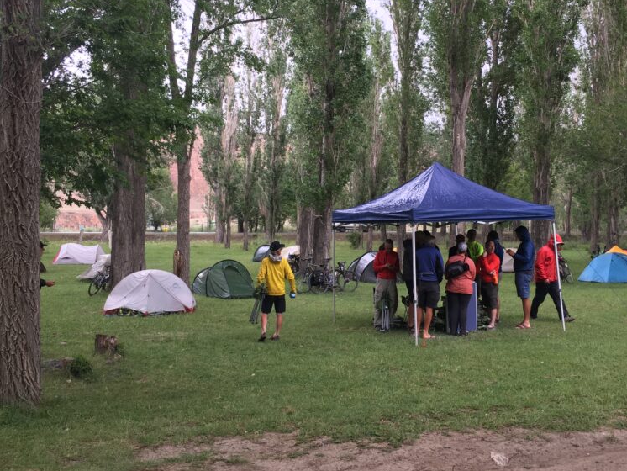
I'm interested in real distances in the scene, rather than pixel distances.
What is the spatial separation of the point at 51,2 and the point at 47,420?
5630 mm

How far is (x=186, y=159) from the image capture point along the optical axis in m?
15.7

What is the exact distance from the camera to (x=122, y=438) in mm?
5431

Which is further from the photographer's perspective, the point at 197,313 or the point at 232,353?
the point at 197,313

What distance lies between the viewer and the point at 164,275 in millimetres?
13795

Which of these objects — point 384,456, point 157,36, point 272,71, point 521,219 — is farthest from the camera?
point 272,71

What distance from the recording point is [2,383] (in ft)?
19.9

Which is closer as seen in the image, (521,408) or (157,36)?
(521,408)

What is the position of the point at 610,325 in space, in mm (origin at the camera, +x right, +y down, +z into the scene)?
(5312, 1603, 11045)

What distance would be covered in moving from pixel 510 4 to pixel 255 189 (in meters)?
23.8

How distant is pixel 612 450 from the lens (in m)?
4.80

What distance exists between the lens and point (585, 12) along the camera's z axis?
2647 cm

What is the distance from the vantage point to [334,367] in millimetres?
7925

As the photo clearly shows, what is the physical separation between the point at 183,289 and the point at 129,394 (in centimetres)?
699

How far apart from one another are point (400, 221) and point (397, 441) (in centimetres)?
564

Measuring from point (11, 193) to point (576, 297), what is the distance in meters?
13.9

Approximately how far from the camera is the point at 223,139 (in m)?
41.7

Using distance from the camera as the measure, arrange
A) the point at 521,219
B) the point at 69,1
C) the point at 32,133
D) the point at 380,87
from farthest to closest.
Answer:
the point at 380,87, the point at 521,219, the point at 69,1, the point at 32,133

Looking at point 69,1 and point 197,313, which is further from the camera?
point 197,313

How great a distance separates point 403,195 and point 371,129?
22.0 meters

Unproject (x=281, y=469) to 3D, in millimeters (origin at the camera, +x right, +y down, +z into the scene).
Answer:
(-230, 1694, 4661)

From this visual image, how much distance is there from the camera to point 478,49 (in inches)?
811

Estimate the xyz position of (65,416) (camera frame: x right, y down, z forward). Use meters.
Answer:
(-2.28, 1.67, 6.03)
